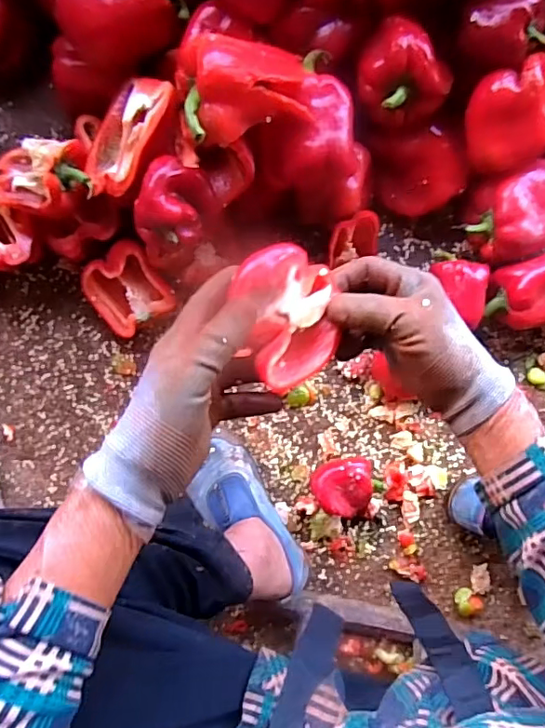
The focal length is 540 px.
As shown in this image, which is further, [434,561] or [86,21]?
[434,561]

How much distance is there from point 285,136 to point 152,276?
0.710 ft

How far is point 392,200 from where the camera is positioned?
65.4 centimetres

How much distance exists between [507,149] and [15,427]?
0.649 metres

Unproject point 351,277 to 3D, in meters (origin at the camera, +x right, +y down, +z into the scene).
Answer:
(0.057, -0.061, 0.396)

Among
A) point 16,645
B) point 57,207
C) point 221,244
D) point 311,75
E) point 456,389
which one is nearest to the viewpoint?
point 16,645

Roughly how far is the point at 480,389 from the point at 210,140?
1.057 feet

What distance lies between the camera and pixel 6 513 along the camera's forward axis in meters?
0.395

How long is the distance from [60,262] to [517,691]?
25.34 inches

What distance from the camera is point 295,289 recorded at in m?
0.369

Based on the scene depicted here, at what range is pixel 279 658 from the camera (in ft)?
1.361

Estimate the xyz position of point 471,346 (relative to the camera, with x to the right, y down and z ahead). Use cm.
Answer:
(13.5, -1.1, 36.7)

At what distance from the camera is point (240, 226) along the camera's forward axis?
68.5cm

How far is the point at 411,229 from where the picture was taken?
68.0 cm

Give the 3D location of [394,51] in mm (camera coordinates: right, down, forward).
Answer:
(118, -299, 541)

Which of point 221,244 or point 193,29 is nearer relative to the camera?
point 193,29

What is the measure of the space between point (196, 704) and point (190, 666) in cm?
2.5

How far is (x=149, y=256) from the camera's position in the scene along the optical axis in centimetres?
61.1

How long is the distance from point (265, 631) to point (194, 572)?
27.0cm

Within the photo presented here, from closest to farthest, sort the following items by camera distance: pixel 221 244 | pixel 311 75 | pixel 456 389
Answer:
pixel 456 389 → pixel 311 75 → pixel 221 244

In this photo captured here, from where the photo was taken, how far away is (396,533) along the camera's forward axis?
0.681 meters

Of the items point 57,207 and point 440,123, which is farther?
point 440,123

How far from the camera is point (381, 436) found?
688 millimetres
